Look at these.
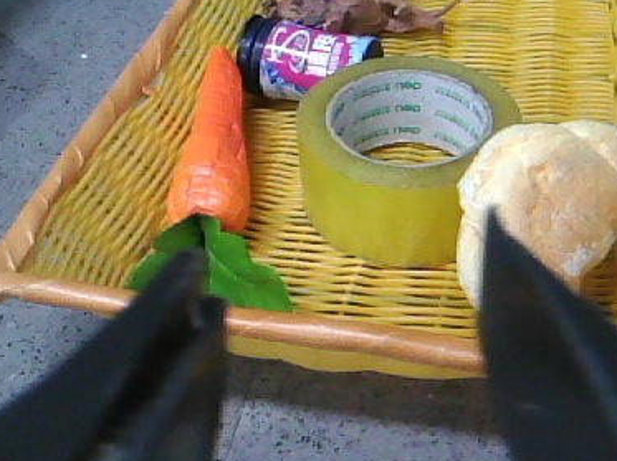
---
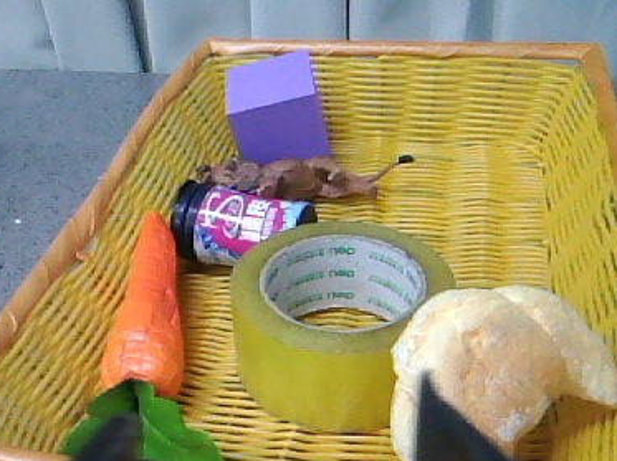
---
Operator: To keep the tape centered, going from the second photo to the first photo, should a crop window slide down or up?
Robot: up
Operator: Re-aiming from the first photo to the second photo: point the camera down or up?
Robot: up
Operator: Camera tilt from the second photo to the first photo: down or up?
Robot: down
